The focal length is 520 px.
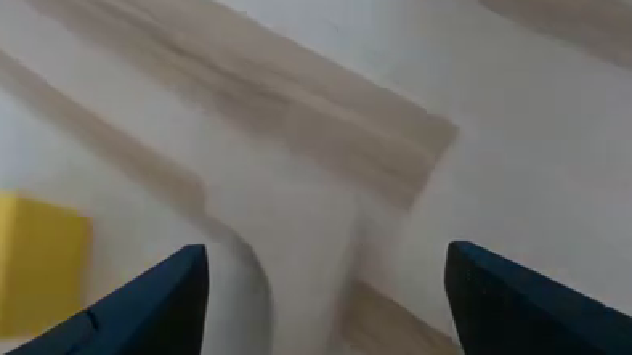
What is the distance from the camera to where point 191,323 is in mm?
91

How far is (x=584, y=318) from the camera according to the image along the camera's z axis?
0.241ft

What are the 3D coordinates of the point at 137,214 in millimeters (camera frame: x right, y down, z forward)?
(-46, 9, 131)

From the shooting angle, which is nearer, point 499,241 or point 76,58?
point 499,241

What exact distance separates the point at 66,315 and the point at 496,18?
0.13 m

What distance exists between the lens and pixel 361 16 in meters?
0.14

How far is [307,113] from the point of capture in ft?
0.43

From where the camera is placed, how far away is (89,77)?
0.464 ft

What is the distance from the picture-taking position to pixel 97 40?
0.14m

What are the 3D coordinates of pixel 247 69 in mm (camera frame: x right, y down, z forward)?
(-18, -28, 136)

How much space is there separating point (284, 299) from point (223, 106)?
0.05m

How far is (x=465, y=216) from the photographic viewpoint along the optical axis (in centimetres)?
12.2

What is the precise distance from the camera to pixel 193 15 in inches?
5.59

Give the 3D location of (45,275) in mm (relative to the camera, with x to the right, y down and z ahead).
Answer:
(-61, 22, 113)

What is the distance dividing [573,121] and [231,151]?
0.267 feet

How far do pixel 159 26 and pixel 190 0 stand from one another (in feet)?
0.04

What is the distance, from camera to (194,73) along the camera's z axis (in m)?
0.14

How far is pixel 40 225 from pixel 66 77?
0.05 meters

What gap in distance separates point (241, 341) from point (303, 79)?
2.61 inches

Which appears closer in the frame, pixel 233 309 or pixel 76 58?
pixel 233 309
